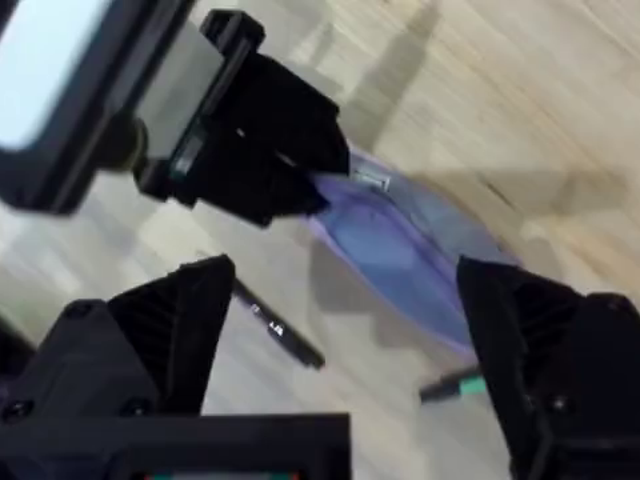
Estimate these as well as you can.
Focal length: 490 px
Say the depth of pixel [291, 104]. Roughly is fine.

0.27 m

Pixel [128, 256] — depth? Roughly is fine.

0.44 m

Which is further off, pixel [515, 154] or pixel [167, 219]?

pixel [167, 219]

